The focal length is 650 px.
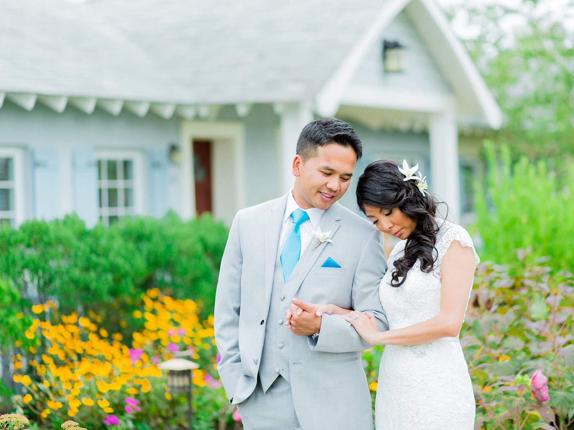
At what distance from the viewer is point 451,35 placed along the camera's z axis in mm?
8994

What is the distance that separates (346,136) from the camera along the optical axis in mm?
2566

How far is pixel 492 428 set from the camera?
3.09 meters

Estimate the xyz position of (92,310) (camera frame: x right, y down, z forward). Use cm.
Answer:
(-171, 84, 568)

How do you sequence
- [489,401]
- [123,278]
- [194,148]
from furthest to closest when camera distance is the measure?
1. [194,148]
2. [123,278]
3. [489,401]

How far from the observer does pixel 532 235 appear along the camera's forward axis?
609cm

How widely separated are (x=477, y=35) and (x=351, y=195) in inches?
358

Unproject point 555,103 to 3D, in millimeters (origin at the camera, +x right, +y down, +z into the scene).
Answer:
(4997, -2086, 12100)

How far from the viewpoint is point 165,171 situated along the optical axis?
788 centimetres

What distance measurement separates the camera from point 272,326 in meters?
2.64

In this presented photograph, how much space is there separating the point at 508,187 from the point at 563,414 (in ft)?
12.4

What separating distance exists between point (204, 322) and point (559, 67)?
8905 millimetres

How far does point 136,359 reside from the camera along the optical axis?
16.6ft

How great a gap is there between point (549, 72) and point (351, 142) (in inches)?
436

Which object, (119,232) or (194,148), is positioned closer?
(119,232)

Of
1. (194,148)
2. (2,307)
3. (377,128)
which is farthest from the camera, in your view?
(377,128)

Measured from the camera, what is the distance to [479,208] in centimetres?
684

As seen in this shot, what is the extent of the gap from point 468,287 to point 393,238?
783 cm

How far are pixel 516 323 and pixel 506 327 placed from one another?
80 millimetres

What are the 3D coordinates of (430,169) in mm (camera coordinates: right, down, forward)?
(2610, -820, 11785)

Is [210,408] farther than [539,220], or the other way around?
[539,220]

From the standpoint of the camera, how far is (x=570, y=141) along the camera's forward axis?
12.1 meters

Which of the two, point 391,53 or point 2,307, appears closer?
point 2,307
